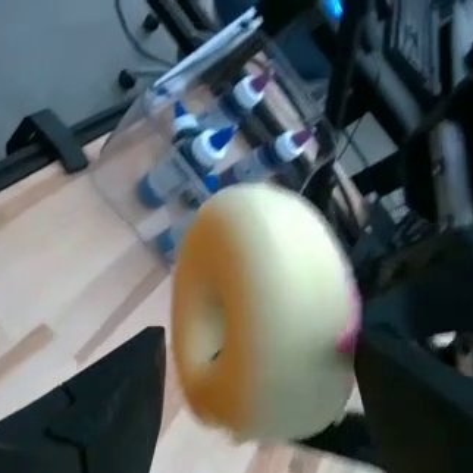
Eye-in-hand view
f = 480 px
To bring the fingertips to the donut at pixel <265, 294>, the gripper must move 0.0 inches to the right, 0.4 inches up and 0.2 inches forward.
